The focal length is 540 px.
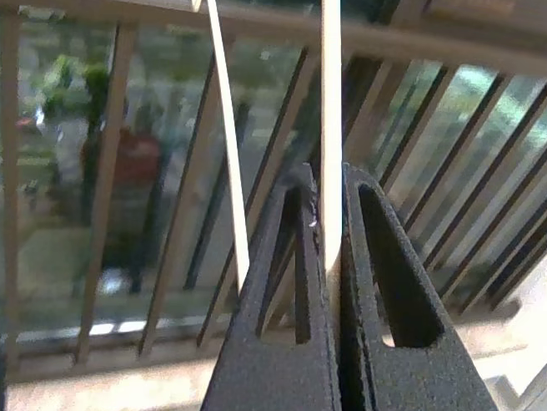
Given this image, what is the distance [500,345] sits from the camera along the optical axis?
157.0cm

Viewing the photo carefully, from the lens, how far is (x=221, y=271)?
1.157 m

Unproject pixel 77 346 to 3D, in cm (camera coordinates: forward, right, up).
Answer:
(112.4, -40.7, -29.1)

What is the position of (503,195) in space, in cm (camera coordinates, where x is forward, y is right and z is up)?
(133.8, 56.7, 2.4)

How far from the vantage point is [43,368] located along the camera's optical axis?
1101mm

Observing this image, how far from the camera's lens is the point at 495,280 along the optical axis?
1586 millimetres

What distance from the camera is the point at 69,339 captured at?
111.6 cm

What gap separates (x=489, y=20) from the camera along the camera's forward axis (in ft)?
3.228

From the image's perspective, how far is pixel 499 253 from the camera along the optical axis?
4.948 ft

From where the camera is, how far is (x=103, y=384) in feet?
3.924

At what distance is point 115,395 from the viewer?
1.184m
